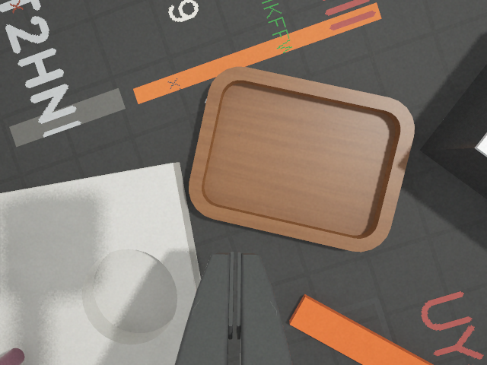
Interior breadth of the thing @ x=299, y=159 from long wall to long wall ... 2.3 inches
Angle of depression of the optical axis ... 85 deg
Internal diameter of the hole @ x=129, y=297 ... 1.8 inches
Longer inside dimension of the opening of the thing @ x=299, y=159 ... 3.2 inches
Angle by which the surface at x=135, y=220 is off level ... 0 deg
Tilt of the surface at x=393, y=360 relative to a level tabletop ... 0 deg
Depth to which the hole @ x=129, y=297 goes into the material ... 0.5 inches
